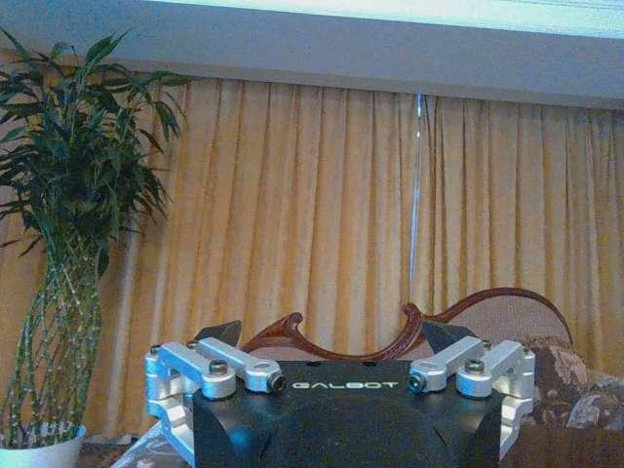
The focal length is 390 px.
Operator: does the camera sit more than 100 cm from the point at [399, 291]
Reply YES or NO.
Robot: YES.
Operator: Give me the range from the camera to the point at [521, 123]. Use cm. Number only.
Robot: 258
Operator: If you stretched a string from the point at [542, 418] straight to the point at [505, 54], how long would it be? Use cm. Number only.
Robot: 172
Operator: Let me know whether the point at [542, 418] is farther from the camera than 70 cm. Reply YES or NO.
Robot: YES.
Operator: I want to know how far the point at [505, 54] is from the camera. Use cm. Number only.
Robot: 195
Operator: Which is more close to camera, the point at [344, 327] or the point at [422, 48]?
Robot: point at [422, 48]
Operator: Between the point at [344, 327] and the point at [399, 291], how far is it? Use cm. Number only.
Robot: 40
